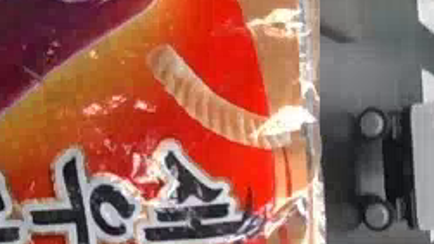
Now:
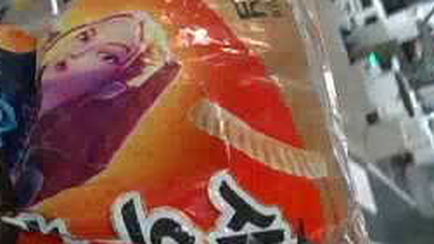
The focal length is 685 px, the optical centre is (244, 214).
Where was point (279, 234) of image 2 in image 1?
moved
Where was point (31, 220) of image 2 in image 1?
moved
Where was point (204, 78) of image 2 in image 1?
moved
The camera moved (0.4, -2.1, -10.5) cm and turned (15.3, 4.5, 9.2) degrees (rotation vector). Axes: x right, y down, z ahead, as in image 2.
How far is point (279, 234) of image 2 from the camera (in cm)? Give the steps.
Match in image 1: it moved, so can't triangulate
Depth ≈ 15.3 cm
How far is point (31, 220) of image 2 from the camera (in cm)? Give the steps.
Match in image 1: it moved, so can't triangulate
Depth ≈ 15.6 cm
